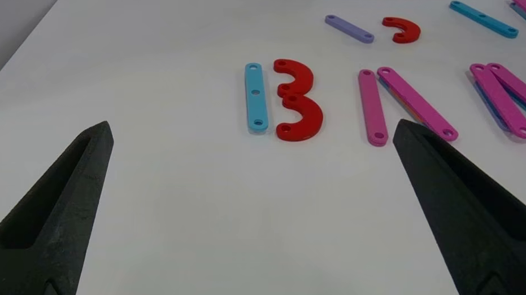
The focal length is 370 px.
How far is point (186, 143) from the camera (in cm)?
35.5
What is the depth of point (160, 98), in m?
0.40
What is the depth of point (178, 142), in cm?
35.5
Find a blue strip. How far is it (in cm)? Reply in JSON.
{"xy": [459, 7], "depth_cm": 52.4}
